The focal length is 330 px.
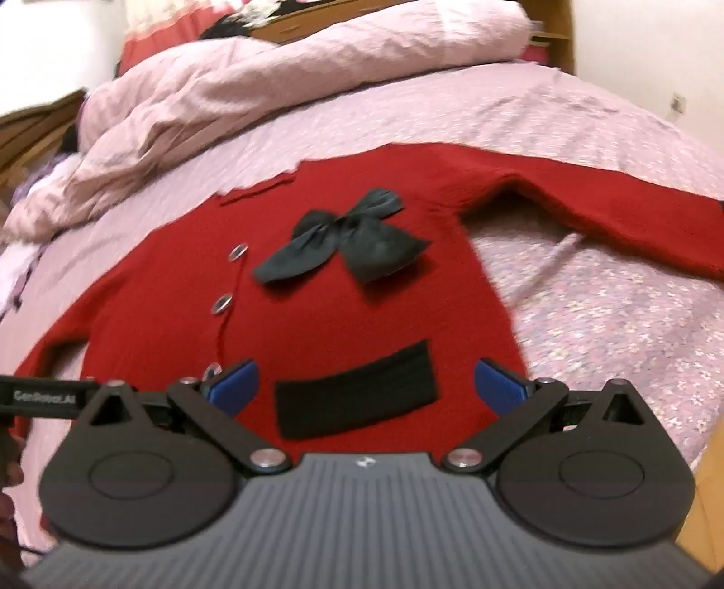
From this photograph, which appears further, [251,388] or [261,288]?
[261,288]

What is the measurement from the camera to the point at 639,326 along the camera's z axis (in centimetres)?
17.8

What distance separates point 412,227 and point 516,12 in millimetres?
834

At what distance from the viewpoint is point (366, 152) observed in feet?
1.343

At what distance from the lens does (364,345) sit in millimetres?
229

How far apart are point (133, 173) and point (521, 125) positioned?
2.740 feet

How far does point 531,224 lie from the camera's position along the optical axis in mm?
269

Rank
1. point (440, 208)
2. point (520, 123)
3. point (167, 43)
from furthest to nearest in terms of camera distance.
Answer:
point (167, 43) → point (520, 123) → point (440, 208)

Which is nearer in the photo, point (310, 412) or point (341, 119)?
point (310, 412)

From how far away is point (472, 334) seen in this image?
0.662 ft

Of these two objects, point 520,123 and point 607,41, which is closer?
point 520,123

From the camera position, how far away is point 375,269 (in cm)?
26.0

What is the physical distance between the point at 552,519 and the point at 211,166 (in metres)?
0.713

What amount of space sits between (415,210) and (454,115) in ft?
0.930

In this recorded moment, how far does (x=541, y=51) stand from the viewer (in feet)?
4.973

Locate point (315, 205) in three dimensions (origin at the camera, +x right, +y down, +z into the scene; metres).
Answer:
(-0.056, -0.079, 0.362)

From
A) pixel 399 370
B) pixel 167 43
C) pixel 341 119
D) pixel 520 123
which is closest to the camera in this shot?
pixel 399 370

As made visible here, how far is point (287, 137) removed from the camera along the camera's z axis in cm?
58.8

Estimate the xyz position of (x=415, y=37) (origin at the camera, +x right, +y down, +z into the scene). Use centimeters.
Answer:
(11.5, -57.1, 64.6)

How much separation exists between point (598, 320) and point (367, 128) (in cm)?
45.7

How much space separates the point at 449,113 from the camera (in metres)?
0.492

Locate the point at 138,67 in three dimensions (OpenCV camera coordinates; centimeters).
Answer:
(-92.2, -84.9, 92.4)

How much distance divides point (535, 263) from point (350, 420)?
0.591ft
